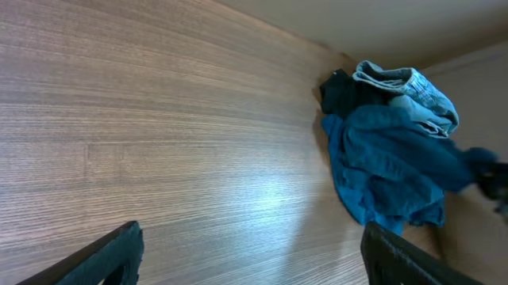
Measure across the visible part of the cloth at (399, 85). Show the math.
Physical size ≈ 26.7 cm
Edge pixels: (366, 61), (456, 127)
Apparent size = √((456 - 366)² + (127 - 61)²) = 112 px
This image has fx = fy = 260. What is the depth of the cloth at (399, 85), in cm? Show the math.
Distance from the camera = focal length · physical size / apparent size = 260 · 26.7 / 112 = 62.0 cm
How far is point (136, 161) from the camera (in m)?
0.322
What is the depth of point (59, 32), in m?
0.306
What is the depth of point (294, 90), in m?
0.552
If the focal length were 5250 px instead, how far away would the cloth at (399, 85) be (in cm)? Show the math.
Distance from the camera = focal length · physical size / apparent size = 5250 · 26.7 / 112 = 1251.6 cm
